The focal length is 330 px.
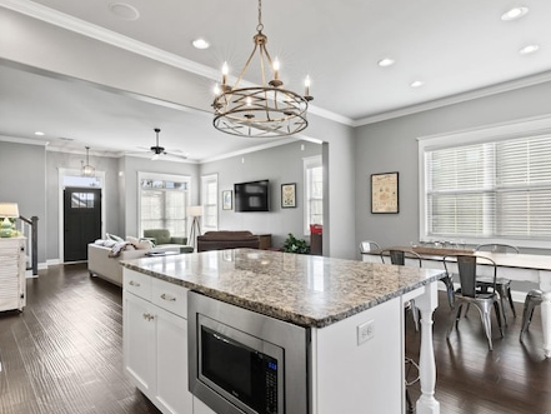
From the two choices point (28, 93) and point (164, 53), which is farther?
point (28, 93)

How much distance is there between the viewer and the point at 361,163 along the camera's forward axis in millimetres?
6072

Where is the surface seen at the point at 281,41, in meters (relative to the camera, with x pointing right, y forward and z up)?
(0.07, 3.36, 1.66)

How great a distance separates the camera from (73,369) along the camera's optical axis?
275cm

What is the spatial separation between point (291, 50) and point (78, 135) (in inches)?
223

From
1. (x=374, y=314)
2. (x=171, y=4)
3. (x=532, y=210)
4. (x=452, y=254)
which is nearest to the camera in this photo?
(x=374, y=314)

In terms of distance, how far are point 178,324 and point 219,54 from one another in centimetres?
291

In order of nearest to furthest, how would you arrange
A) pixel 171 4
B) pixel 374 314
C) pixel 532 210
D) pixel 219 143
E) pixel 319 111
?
pixel 374 314 < pixel 171 4 < pixel 532 210 < pixel 319 111 < pixel 219 143

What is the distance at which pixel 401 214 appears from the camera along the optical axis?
5491 mm

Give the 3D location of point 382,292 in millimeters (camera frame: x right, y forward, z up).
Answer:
(463, 1422, -364)

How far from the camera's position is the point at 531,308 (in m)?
3.14

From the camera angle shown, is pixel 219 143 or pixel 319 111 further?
pixel 219 143

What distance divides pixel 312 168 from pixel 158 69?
412 cm

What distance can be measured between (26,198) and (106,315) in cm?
507

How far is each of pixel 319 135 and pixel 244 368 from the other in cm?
460

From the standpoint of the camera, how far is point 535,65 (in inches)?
152

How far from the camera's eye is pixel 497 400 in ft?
7.08

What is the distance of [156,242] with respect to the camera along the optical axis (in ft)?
29.8

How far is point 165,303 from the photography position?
6.18 feet

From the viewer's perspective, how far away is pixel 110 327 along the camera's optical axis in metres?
3.74

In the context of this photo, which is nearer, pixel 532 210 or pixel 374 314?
pixel 374 314

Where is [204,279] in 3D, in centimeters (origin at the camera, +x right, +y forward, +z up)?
(-36, 172, -37)

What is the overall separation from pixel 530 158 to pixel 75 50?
17.3 ft
